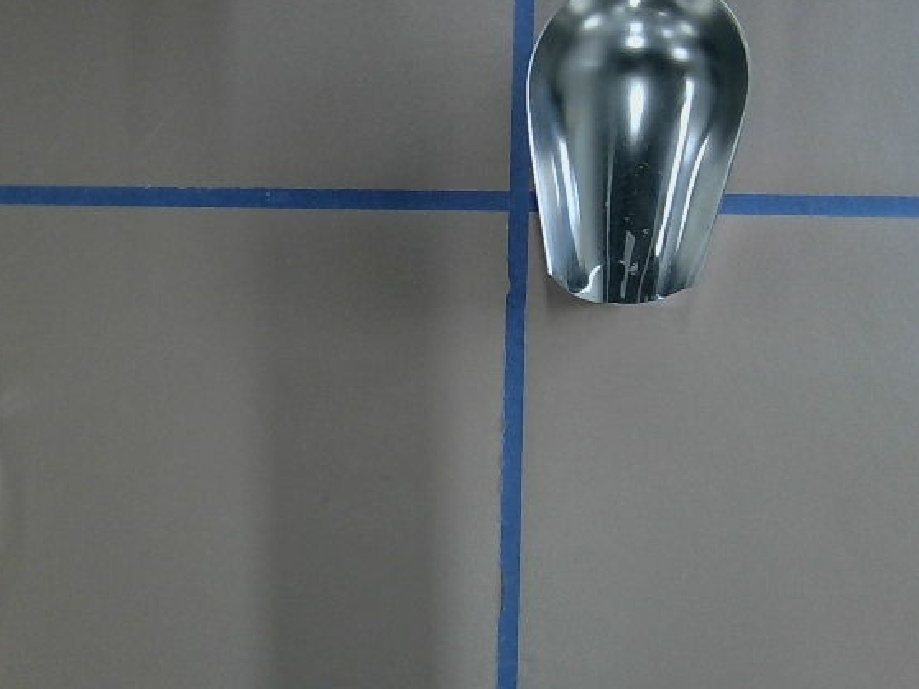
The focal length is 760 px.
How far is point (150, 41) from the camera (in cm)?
38.6
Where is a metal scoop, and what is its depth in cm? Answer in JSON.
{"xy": [637, 130], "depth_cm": 33.5}
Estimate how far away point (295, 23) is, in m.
0.38
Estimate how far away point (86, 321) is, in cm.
38.7
